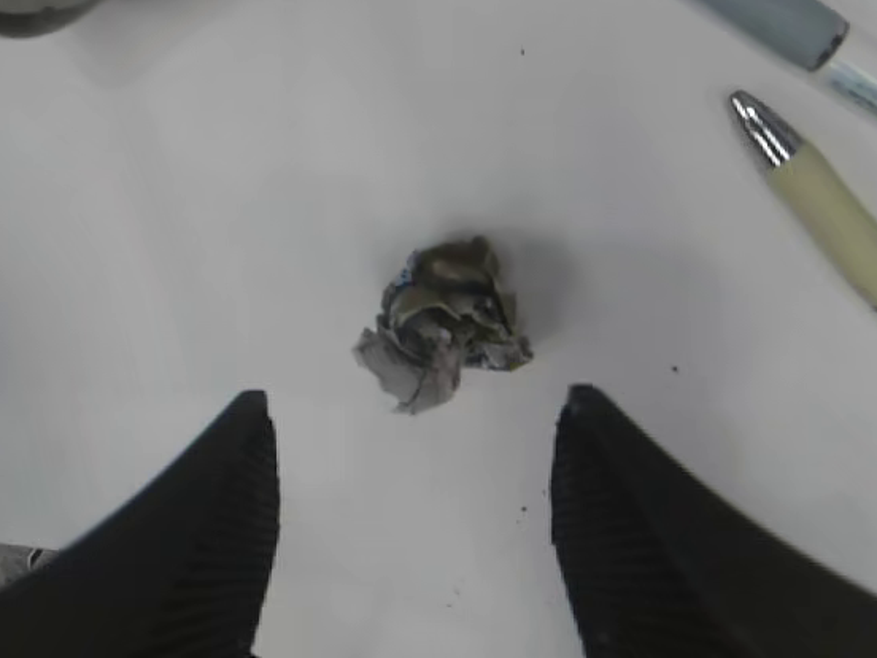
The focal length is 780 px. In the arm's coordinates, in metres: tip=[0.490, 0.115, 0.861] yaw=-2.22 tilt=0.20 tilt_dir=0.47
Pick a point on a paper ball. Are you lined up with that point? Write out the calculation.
Paper ball: at (445, 325)
Where the gripper would land: (444, 297)
Offset right in the picture ≈ 0.000 m
Offset up in the picture ≈ -0.005 m
Picture right, in the arm's axes = (cos(yaw), sin(yaw)) = (cos(-2.22), sin(-2.22)) = (-0.605, -0.797)
Picture up, in the arm's axes = (-sin(yaw), cos(yaw)) = (0.797, -0.605)
Move = offset right × picture right + offset up × picture up = 0.000 × (-0.605, -0.797) + (-0.005) × (0.797, -0.605) = (-0.004, 0.003) m
Goal = tip + move = (0.490, 0.115) + (-0.004, 0.003) = (0.486, 0.118) m
Length of the move = √((-0.004)² + 0.003²) = 0.005 m
Lined up (within 0.02 m)? 0.005 < 0.02, so yes
